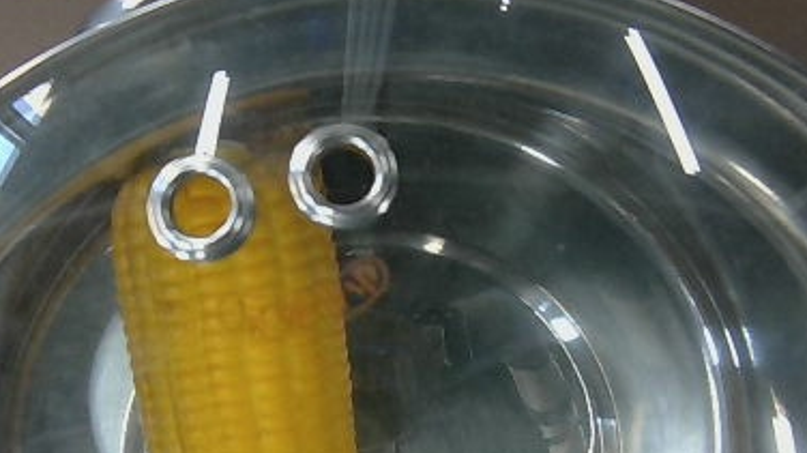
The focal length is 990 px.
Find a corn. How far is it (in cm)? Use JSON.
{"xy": [256, 436], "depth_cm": 21.0}
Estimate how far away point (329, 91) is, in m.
0.19
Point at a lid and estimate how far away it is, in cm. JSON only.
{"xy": [728, 353], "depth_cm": 24.0}
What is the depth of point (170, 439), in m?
0.21
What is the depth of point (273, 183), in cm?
19.9
